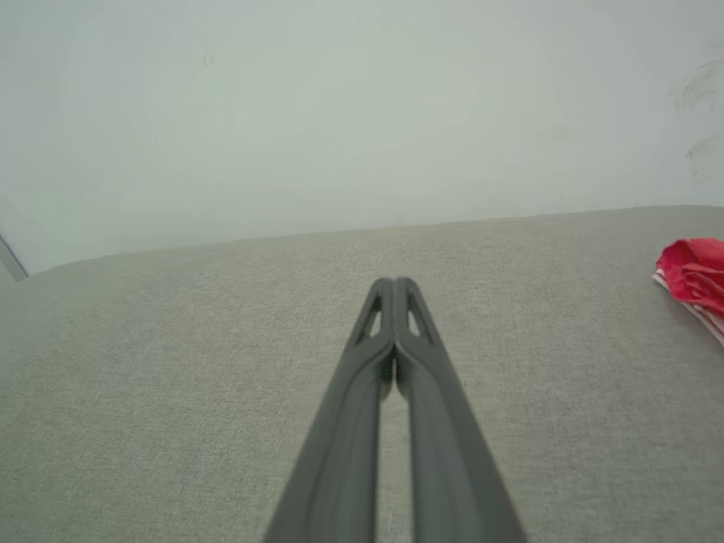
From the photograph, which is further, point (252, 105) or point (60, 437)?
point (252, 105)

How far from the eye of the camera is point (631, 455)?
7.16 inches

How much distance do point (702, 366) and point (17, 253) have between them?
1327 millimetres

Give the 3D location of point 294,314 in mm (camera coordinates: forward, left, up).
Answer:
(342, 61, -39)

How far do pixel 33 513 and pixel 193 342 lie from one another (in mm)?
148

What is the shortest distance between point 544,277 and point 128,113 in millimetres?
761

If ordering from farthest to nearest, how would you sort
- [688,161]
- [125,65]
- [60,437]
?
[125,65], [688,161], [60,437]

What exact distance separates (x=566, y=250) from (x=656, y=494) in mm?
237

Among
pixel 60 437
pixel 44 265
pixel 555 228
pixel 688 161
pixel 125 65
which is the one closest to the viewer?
pixel 60 437

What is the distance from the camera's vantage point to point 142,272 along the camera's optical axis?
0.523 metres

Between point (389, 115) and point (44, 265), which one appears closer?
point (389, 115)

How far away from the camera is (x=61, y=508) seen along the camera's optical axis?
231 mm

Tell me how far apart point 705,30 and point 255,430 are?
27.61 inches

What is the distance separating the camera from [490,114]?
550 mm

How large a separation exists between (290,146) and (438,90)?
267 mm

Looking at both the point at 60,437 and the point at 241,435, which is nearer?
the point at 241,435

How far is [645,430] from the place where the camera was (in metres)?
0.191

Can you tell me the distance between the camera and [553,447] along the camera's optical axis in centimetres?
19.4

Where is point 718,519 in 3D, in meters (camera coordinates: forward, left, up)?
(0.151, -0.165, -0.116)

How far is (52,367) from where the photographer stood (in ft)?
1.151

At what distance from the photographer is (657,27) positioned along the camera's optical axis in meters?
0.446

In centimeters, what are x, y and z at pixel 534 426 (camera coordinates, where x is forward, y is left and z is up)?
(20.6, -9.9, -9.0)

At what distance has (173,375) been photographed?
30.5cm
